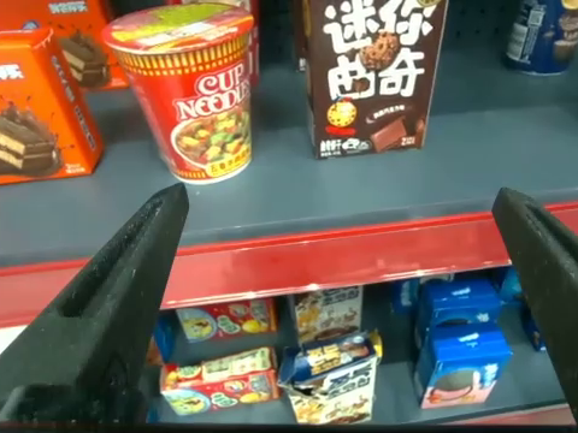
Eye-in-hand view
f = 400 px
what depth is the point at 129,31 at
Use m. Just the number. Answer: 0.238
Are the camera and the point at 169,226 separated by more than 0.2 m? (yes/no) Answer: no
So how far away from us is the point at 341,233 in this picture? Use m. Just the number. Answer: 0.246
